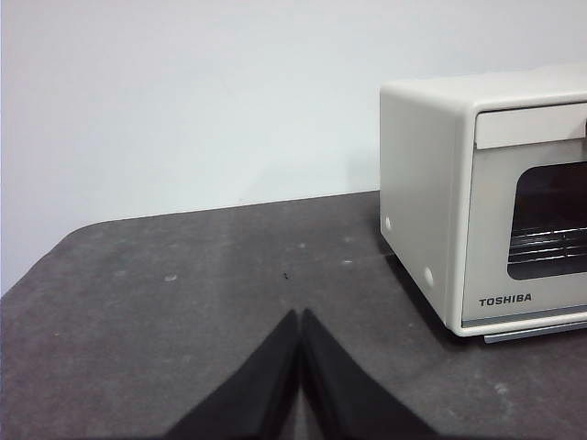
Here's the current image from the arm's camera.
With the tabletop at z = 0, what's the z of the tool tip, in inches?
6.6
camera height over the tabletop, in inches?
9.5
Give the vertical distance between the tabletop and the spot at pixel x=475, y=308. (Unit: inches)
1.9
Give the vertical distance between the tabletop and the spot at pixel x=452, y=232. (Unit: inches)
4.4
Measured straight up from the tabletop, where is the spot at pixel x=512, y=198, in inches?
5.4
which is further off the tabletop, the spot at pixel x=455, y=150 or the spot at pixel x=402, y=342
spot at pixel x=455, y=150
